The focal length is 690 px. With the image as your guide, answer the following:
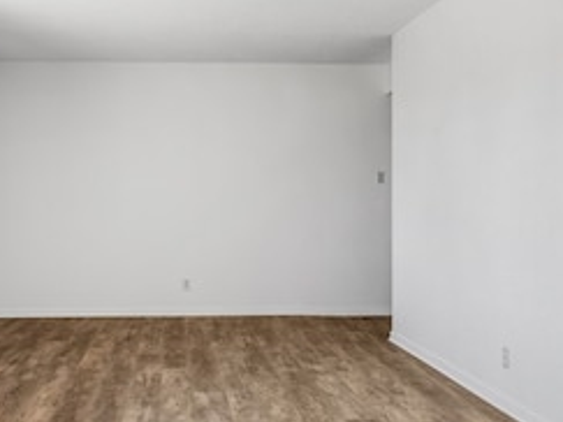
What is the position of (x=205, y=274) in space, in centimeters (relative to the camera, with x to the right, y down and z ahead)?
(-84, 66, 718)

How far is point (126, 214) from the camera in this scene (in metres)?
7.04

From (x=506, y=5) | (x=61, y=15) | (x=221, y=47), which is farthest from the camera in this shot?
(x=221, y=47)

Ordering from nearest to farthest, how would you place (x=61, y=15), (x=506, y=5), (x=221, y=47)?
(x=506, y=5), (x=61, y=15), (x=221, y=47)

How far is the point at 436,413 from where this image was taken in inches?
161

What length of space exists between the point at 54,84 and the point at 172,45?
151 centimetres

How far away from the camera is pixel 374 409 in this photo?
4.12 m

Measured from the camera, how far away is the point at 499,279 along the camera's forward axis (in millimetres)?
4228

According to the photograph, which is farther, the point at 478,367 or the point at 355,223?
the point at 355,223

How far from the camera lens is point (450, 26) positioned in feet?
16.1

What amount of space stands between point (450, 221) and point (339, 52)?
8.24ft

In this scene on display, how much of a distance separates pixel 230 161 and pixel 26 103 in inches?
87.8

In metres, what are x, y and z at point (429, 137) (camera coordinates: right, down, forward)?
(1.06, -0.55, 5.28)

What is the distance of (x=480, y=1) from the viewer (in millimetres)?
4438

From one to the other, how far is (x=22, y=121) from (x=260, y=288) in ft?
10.0

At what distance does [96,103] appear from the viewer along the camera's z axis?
6971mm

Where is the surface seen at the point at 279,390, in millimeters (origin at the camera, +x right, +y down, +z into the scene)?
(-43, 1131, 4454)

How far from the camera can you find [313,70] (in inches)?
289

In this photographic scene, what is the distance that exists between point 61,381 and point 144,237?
274cm

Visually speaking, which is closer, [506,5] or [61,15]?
[506,5]

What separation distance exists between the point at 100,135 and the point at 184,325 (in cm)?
216

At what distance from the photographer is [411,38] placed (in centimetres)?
564

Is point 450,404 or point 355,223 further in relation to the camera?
point 355,223
